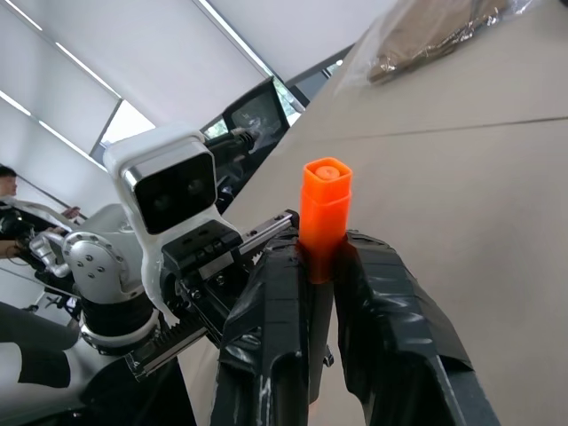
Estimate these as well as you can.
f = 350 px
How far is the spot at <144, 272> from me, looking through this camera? 19.4 centimeters
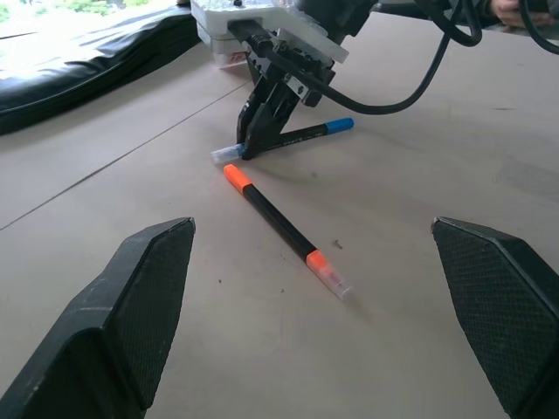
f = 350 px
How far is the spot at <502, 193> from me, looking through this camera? 26.7 centimeters
